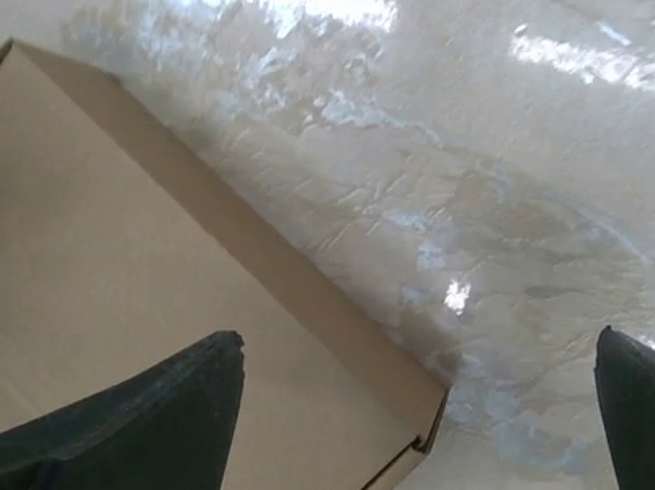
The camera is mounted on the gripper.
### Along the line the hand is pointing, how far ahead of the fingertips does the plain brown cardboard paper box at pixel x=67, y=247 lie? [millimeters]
Roughly 51 millimeters.

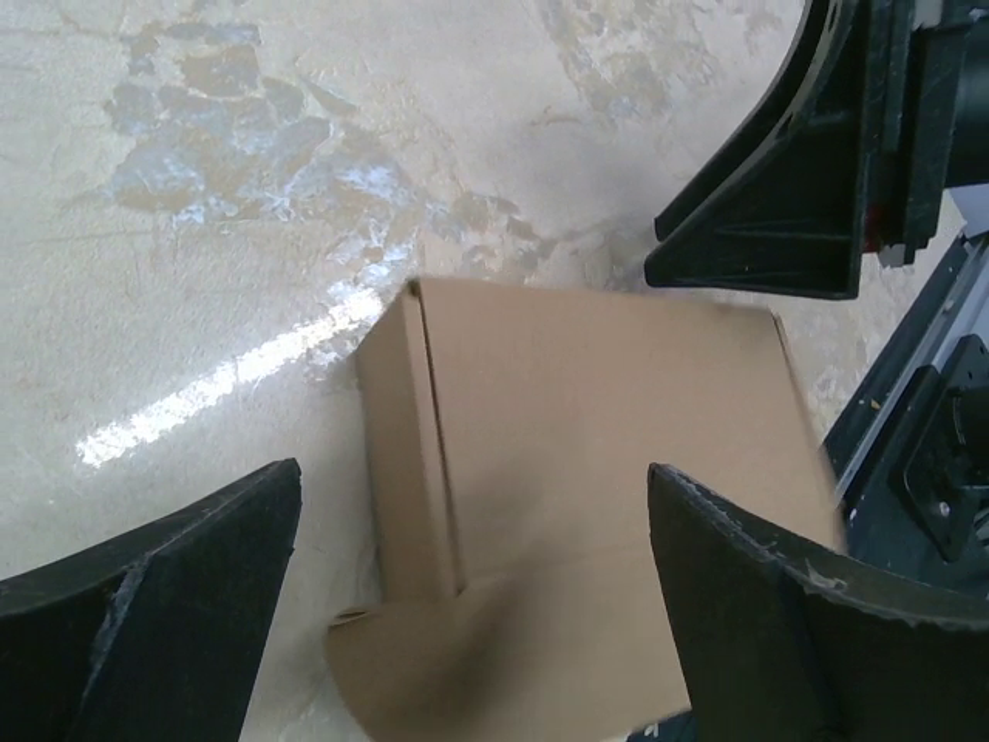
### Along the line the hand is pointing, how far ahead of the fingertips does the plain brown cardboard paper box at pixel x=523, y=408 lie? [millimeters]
Roughly 36 millimeters.

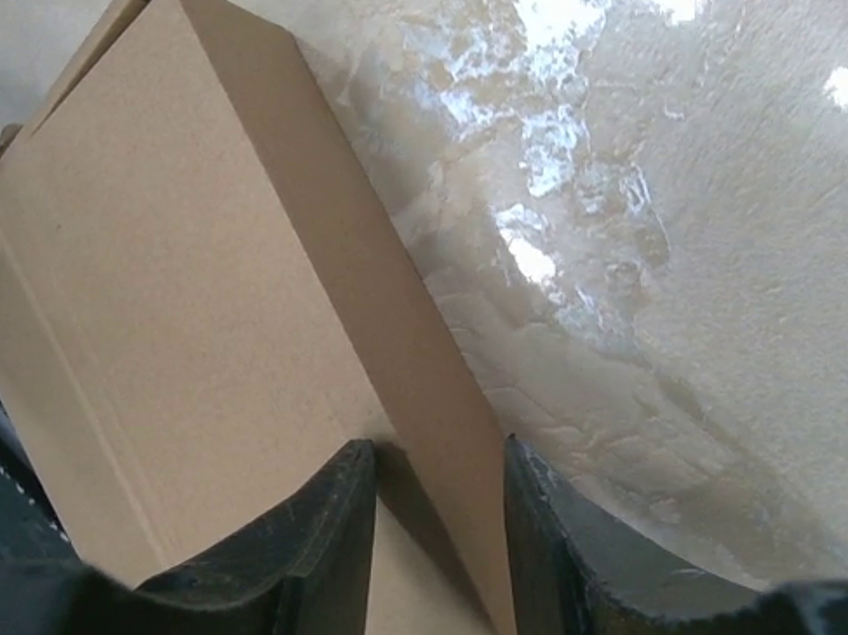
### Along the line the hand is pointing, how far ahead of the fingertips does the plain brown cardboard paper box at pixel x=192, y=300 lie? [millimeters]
Roughly 34 millimeters.

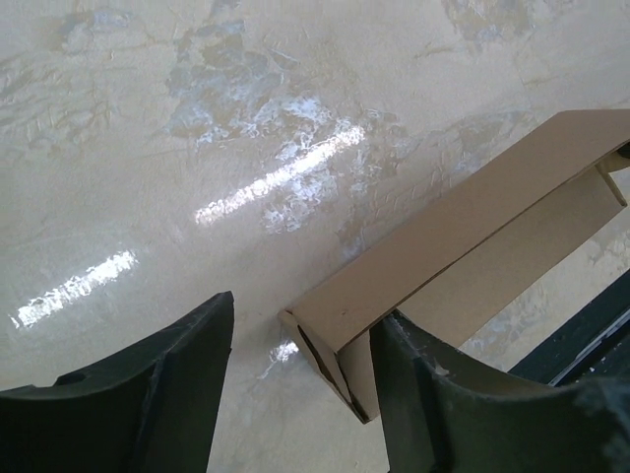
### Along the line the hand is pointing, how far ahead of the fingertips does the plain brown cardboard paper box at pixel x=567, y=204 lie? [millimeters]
Roughly 59 millimeters.

